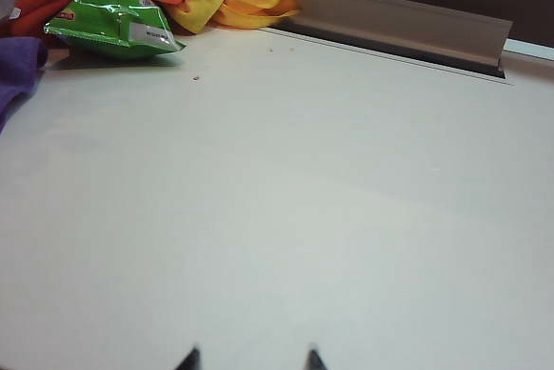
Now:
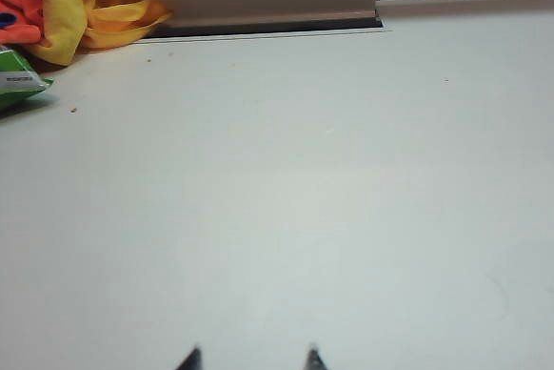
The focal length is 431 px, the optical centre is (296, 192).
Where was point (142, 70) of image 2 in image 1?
[263, 57]
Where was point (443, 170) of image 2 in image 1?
[549, 245]
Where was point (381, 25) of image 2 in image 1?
[503, 76]
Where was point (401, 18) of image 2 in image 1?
[524, 75]
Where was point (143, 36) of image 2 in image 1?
[268, 25]
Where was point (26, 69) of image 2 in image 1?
[164, 27]
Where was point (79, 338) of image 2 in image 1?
[172, 296]
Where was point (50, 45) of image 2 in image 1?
[188, 11]
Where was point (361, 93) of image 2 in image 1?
[473, 140]
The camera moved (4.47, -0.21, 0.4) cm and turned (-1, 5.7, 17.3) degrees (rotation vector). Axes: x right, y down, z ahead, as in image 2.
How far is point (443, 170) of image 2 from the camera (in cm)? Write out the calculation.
Same point in image 1: (549, 245)
Lens distortion: small
Corrected for the turn = (549, 245) rotated by (1, -5.7, -17.3) degrees = (498, 168)
Shift in x = 498 − 443 = 55 px
Pixels from centre = 498 − 296 = 202 px
Depth = (focal length × move right − pixels from centre × move ahead) ÷ shift = (431 × 4.47 − 202 × 0.4) ÷ 55 = (1926.57 − 80.8) ÷ 55 = 1845.77 ÷ 55 = 33.6 cm
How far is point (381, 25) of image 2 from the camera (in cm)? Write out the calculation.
Same point in image 1: (503, 76)
Lens distortion: small
Corrected for the turn = (503, 76) rotated by (1, -5.7, -17.3) degrees = (411, 24)
Shift in x = 411 − 381 = 30 px
Pixels from centre = 411 − 296 = 115 px
Depth = (focal length × move right − pixels from centre × move ahead) ÷ shift = (431 × 4.47 − 115 × 0.4) ÷ 30 = (1926.57 − 46) ÷ 30 = 1880.57 ÷ 30 = 62.7 cm
